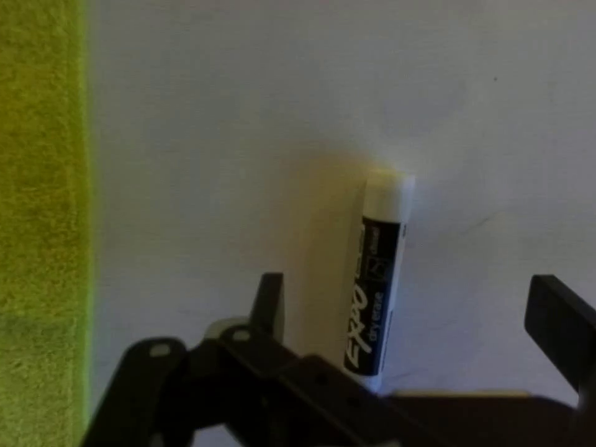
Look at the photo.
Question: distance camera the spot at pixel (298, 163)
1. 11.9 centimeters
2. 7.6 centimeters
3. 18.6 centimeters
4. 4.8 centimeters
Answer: 3

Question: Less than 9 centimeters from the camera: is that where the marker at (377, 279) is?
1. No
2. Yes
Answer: 1

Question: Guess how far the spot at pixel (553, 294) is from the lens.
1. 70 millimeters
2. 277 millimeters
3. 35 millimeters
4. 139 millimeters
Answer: 4

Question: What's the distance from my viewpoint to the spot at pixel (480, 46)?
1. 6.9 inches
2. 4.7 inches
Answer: 1

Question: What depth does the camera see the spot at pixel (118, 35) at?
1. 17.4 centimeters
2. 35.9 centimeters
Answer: 1

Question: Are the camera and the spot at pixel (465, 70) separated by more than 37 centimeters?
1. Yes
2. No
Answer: 2

